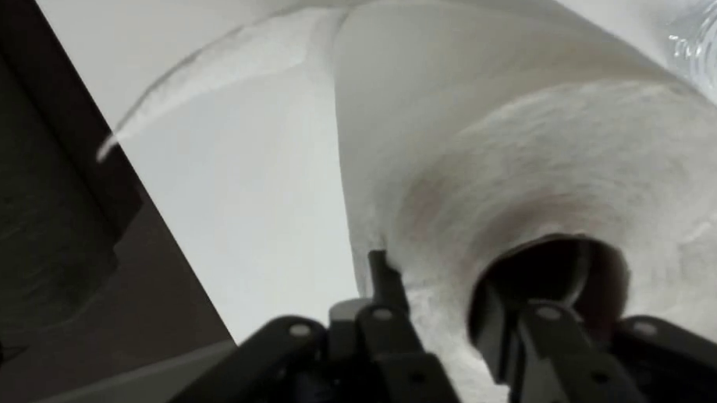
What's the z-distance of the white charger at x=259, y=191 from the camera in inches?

The camera can't see the white charger from here.

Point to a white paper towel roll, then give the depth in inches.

x=529, y=146, 5.5 inches

